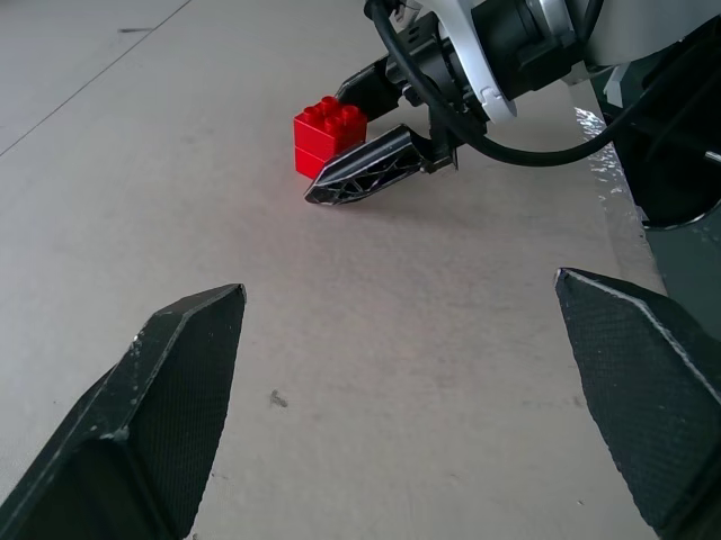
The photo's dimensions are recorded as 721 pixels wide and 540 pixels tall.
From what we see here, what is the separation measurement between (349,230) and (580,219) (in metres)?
0.14

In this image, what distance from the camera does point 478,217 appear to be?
258 millimetres

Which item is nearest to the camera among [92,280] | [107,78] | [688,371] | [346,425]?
[688,371]

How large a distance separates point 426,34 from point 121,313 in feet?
0.65

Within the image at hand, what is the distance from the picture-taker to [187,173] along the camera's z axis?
0.901 ft

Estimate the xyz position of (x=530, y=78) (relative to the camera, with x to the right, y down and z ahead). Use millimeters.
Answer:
(79, -90, 204)

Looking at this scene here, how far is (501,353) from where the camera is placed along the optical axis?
201 millimetres

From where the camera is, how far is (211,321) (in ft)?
0.27

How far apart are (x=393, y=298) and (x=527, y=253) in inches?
3.19

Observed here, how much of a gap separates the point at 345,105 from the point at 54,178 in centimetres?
18.4

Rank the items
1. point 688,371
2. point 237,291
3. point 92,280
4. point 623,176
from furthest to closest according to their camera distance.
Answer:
point 623,176, point 92,280, point 237,291, point 688,371

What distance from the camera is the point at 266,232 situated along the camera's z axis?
24.5cm

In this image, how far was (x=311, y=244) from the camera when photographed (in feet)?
0.79

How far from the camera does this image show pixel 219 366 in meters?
0.09

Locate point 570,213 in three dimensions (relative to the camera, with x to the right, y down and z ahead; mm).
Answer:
(125, -35, 263)

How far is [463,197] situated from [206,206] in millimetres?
152

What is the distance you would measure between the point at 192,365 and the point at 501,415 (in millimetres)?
145

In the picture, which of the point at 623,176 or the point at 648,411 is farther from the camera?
the point at 623,176

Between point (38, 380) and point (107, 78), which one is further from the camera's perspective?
point (107, 78)

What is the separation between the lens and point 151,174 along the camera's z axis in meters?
0.27

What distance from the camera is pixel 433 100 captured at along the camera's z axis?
7.32 inches

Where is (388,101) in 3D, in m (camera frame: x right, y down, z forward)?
(0.016, -0.101, 0.262)

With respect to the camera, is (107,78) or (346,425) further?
(107,78)
